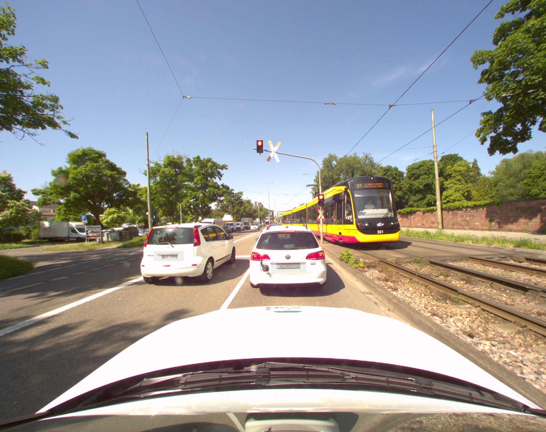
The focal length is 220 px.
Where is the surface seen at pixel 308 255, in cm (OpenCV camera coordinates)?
(73, 79, 455)

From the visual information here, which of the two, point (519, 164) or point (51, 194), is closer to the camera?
point (51, 194)

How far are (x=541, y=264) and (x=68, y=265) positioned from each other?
17.9 metres

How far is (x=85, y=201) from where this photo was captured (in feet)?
79.4

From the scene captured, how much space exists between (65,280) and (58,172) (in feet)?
65.8

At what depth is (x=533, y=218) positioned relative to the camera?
1253cm

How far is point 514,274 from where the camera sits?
5414 millimetres

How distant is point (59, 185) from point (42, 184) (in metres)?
1.35

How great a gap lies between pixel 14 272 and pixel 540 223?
2519 cm

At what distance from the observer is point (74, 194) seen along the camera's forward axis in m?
21.3

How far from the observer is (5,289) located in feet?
21.2

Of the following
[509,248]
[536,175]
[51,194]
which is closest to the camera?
[509,248]

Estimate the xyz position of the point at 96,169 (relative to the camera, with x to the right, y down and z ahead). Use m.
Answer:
(-16.60, -4.34, 21.89)

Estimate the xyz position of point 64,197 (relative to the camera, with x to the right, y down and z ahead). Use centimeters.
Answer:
(-1917, -167, 2145)

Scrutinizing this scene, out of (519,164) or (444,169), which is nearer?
(519,164)

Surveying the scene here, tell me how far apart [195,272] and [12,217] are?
124 ft

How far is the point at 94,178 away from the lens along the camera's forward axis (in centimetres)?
2257

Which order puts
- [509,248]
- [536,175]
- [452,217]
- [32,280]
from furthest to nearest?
[536,175], [452,217], [509,248], [32,280]

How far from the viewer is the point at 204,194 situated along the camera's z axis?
3158 cm

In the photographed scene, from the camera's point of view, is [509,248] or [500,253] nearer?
[500,253]

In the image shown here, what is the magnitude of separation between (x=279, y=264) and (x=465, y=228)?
2010cm

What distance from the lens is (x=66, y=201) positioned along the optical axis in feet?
68.6

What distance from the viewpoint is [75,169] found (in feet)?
73.0
